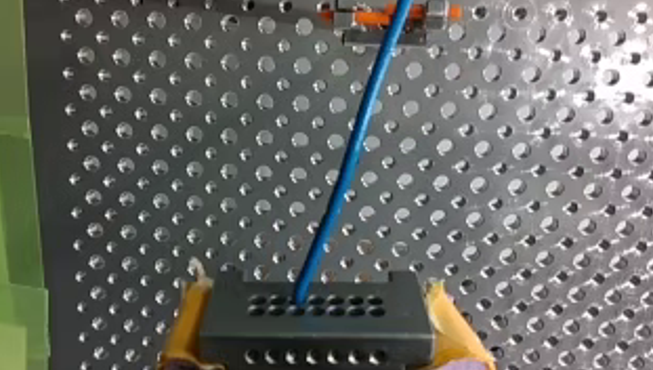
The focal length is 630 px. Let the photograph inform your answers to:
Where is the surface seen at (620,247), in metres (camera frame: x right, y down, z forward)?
(0.162, 0.035, 0.355)

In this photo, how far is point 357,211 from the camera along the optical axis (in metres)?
0.359

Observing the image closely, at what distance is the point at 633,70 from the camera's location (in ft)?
1.099

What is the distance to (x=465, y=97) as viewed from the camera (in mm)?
342

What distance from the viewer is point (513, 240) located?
0.358 metres

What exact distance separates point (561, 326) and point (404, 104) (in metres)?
0.158

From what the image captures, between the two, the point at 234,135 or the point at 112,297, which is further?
the point at 112,297

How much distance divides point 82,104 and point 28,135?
0.038m

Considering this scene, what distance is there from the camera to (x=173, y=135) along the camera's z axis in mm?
355

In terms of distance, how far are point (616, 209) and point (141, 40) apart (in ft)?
0.900

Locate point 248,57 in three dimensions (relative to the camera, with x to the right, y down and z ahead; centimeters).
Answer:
(-4.2, -6.8, 34.4)

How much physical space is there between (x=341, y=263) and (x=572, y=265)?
0.130m

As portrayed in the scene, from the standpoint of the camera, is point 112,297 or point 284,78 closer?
point 284,78

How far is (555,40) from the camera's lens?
0.334 metres

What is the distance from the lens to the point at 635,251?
1.166 feet

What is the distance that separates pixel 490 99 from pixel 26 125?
0.259m

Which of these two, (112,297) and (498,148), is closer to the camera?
(498,148)

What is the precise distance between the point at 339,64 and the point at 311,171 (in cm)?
6.0

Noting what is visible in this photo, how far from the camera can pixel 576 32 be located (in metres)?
0.332

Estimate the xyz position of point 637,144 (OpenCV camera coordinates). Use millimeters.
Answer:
(164, -21, 343)

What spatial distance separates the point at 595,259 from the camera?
358 mm
